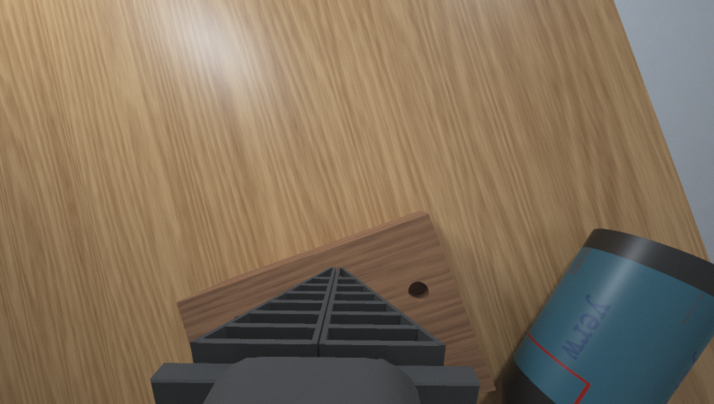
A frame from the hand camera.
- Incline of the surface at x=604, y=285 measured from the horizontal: 58 degrees
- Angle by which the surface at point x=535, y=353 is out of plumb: 11 degrees
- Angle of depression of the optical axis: 81 degrees
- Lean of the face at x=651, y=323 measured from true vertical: 72 degrees
